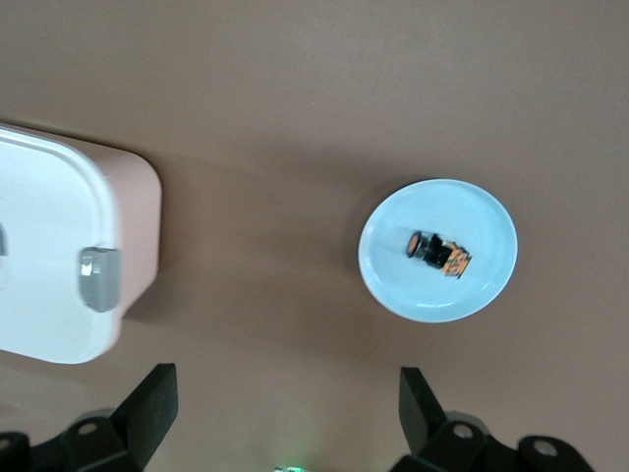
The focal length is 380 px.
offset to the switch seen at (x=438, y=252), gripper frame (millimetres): right 155, up 10, forward 281
